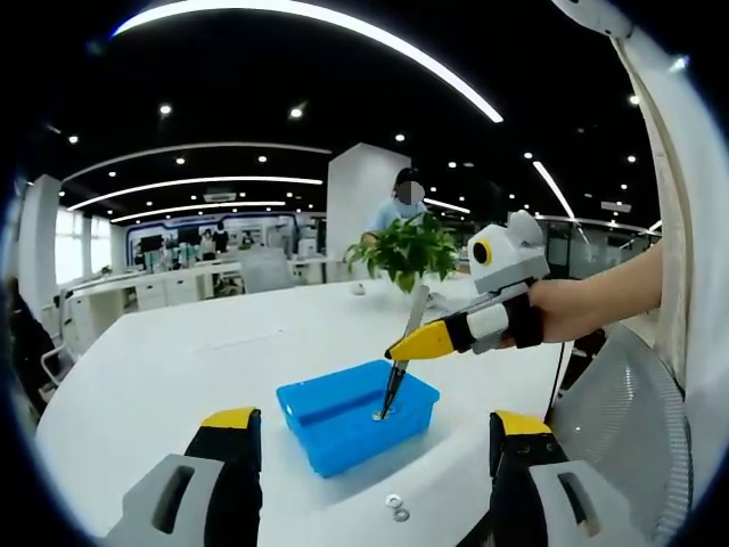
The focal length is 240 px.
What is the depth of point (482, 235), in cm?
22.1
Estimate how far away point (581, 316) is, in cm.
17.2
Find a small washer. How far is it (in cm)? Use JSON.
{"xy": [393, 501], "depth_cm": 16.5}
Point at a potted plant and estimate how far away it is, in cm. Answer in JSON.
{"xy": [414, 247], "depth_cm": 75.0}
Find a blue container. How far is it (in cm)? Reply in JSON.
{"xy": [330, 409], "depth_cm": 30.0}
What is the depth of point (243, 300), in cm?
90.9
